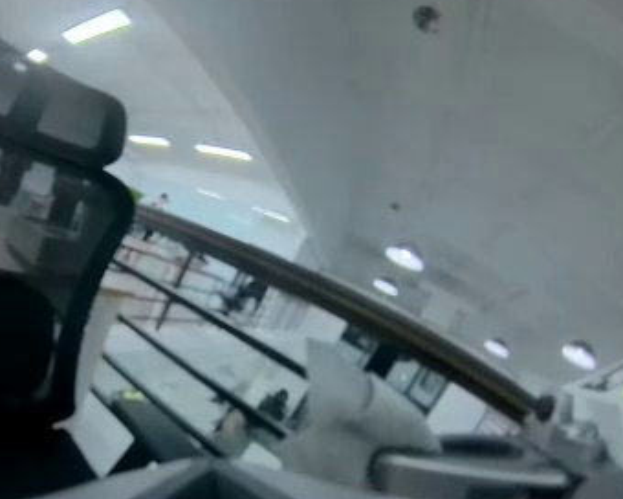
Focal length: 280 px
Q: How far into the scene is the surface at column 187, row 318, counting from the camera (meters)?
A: 2.70 m
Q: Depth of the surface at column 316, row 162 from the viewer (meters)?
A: 3.41 m
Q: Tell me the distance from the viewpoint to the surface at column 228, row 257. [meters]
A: 0.73 m
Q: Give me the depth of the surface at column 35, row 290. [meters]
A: 0.30 m
